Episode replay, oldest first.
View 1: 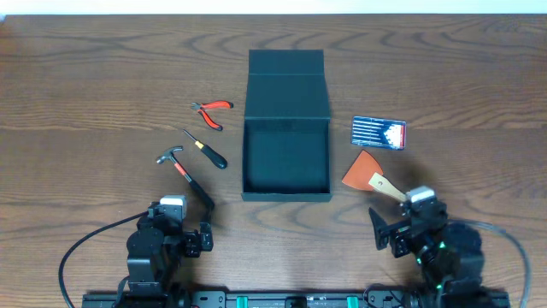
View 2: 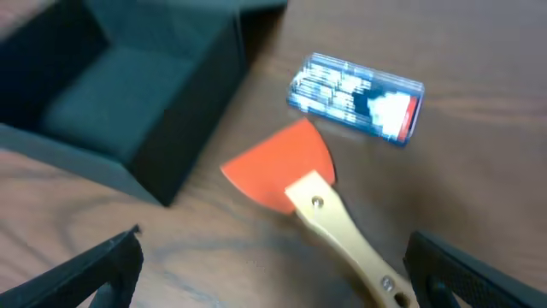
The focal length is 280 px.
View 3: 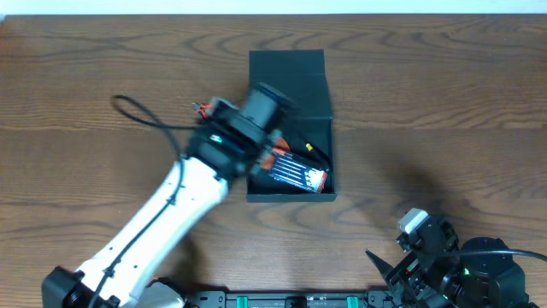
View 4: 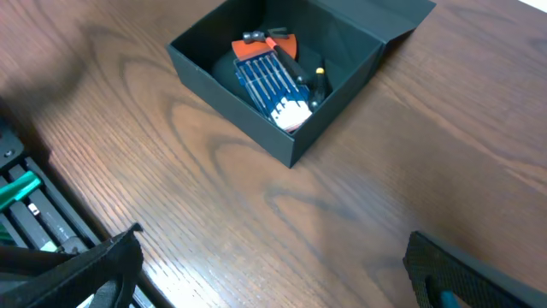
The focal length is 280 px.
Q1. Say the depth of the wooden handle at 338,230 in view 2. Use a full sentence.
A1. The wooden handle at 338,230 in view 2 sits 8.4 in from the camera.

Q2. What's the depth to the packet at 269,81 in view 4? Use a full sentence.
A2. The scene depth at the packet at 269,81 in view 4 is 14.5 in.

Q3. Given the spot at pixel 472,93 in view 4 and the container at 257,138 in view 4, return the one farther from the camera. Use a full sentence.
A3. Of the spot at pixel 472,93 in view 4 and the container at 257,138 in view 4, the one farther from the camera is the spot at pixel 472,93 in view 4.

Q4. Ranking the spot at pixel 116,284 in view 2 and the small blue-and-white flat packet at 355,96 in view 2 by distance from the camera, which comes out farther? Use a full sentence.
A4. Looking at the spot at pixel 116,284 in view 2 and the small blue-and-white flat packet at 355,96 in view 2, the one further back is the small blue-and-white flat packet at 355,96 in view 2.

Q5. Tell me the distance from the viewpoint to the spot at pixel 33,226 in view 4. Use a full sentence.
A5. The scene depth at the spot at pixel 33,226 in view 4 is 11.6 in.

